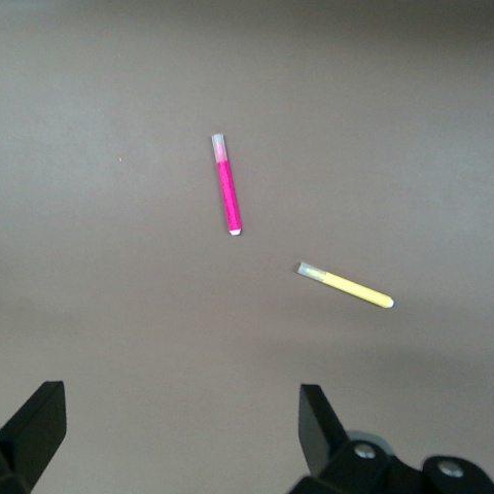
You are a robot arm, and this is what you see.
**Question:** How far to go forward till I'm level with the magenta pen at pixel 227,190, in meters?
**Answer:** Approx. 0.375 m.

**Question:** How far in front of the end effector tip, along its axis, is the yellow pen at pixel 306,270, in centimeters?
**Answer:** Approx. 36.9 cm.

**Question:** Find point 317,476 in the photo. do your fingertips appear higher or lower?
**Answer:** In the photo, the fingertips appear higher than point 317,476.

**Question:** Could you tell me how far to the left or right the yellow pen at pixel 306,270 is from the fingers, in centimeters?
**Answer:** It's 13.8 cm to the right.

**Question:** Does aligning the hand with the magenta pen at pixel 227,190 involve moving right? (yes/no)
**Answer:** yes

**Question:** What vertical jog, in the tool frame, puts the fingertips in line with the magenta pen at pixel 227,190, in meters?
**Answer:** Move 0.093 m up.

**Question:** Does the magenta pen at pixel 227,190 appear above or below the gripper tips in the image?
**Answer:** In the image, the magenta pen at pixel 227,190 is above the gripper tips.

